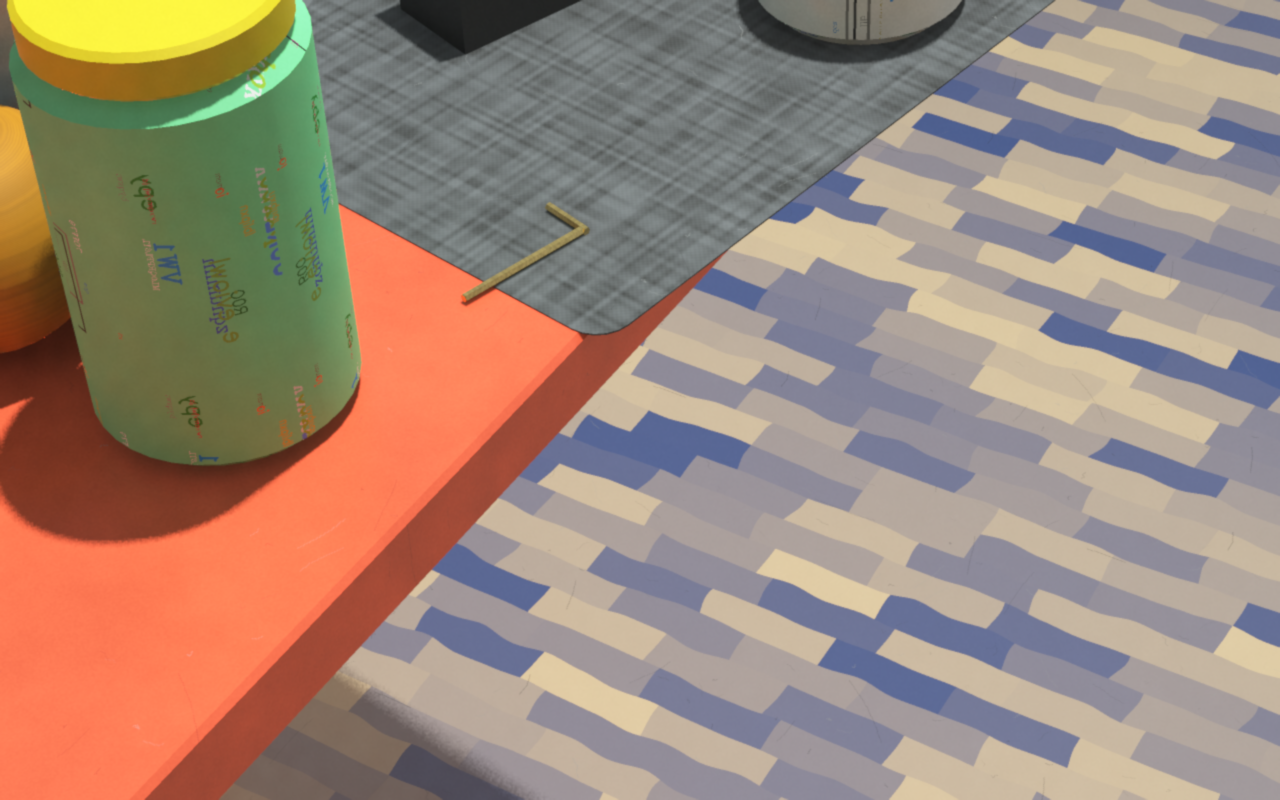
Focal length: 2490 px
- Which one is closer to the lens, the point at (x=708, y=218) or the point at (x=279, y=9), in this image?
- That would be the point at (x=279, y=9).
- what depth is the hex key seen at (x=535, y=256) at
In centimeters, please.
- Close to 78.8 centimeters.
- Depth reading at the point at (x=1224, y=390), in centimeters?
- Roughly 189.2 centimeters.
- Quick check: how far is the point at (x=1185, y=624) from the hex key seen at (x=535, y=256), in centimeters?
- Approximately 103.1 centimeters.
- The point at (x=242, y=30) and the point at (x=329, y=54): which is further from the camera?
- That's the point at (x=329, y=54).
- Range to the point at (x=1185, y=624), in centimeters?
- Close to 171.3 centimeters.
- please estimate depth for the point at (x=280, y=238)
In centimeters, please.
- Somewhere near 67.8 centimeters.
